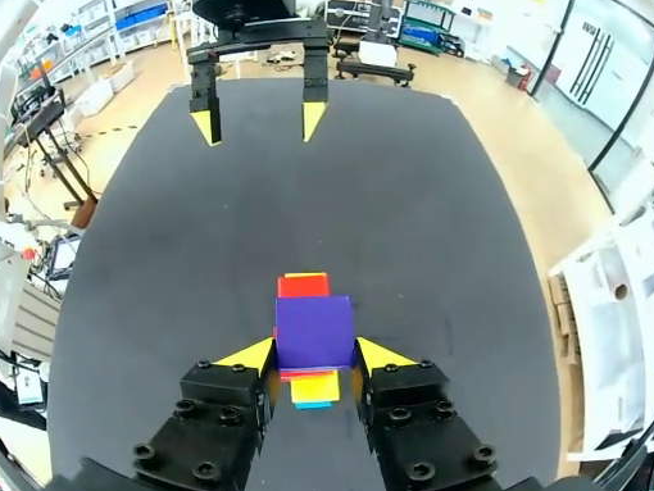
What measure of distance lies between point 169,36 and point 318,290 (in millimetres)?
4632

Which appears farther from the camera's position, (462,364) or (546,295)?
(546,295)

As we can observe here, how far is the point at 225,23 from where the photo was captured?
161mm

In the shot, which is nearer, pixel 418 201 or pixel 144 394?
pixel 144 394

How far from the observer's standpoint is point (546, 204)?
1.54 m

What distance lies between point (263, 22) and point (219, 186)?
0.742ft

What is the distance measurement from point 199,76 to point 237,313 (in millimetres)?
239

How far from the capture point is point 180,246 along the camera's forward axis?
293 millimetres

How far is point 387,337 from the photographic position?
26.1cm

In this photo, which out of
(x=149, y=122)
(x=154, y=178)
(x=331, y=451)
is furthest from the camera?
(x=149, y=122)

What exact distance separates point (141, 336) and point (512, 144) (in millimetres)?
2667

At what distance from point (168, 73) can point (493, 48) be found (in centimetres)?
480.2

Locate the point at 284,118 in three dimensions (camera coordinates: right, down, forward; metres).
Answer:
(-0.075, -0.221, 0.432)

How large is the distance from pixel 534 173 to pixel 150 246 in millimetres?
2468

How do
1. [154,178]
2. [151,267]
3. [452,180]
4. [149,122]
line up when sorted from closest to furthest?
[151,267] → [154,178] → [452,180] → [149,122]

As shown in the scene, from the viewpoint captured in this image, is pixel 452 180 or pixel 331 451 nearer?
pixel 331 451

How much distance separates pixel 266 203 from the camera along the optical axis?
33.6cm

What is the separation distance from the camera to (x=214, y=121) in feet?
0.73

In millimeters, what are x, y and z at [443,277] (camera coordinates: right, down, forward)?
(138, 38, 301)

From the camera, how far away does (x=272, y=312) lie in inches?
10.49

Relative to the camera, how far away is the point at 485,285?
11.79 inches

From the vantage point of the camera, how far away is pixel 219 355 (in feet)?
0.78

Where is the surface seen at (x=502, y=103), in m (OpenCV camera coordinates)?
(2.030, -1.646, 2.337)
